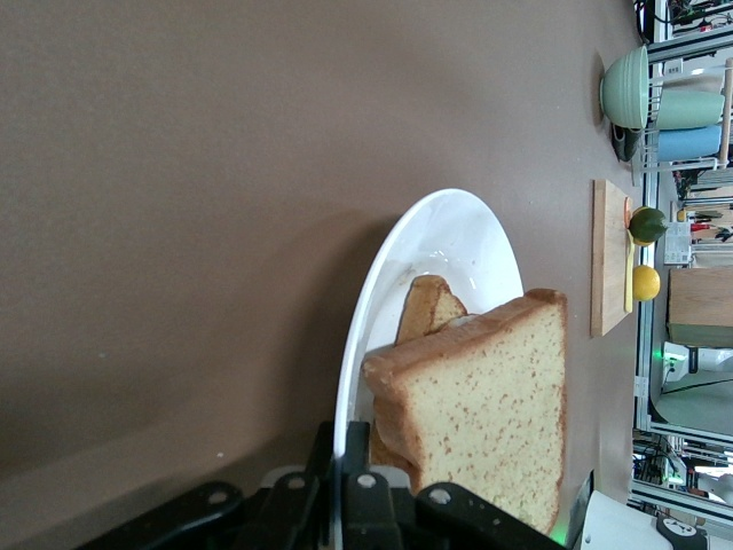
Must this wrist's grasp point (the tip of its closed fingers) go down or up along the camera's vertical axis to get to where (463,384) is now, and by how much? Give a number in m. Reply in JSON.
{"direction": "up", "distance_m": 0.022}

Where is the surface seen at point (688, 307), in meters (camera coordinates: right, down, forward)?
(1.662, 0.144, 2.293)

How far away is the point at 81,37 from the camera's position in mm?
110

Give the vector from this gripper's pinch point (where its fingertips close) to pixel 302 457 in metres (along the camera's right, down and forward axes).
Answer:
(-0.016, 0.008, 0.011)

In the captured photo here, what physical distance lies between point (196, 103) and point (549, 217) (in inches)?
15.75

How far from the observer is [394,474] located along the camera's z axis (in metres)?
0.126

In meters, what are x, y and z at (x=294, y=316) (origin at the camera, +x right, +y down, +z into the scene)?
(-0.029, 0.014, 0.170)

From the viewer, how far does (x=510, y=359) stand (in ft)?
0.615

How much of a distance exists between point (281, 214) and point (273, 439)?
0.083m

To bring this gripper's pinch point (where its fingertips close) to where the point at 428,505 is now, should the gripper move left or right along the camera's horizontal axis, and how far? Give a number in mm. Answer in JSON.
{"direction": "right", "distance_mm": 24}

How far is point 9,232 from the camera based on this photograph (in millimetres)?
99

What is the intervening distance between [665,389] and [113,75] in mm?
2516

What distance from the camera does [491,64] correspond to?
326mm

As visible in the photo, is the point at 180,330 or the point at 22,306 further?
the point at 180,330

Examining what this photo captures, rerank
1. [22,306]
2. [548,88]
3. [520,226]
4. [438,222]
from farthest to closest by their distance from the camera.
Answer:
[548,88]
[520,226]
[438,222]
[22,306]

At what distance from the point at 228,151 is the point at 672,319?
8.895ft

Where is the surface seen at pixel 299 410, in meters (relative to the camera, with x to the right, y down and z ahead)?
(-0.028, 0.051, 0.173)

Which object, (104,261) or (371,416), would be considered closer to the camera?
(104,261)

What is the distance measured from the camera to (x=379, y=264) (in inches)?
6.53

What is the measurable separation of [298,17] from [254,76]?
36mm

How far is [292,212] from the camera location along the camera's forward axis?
6.63 inches

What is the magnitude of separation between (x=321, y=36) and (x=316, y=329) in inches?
4.68

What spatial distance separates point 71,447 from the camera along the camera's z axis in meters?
0.110

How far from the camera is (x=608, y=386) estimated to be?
0.820 m

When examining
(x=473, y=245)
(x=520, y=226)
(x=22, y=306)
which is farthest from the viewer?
(x=520, y=226)

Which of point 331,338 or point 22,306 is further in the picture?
point 331,338

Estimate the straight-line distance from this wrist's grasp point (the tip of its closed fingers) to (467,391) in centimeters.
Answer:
5.2
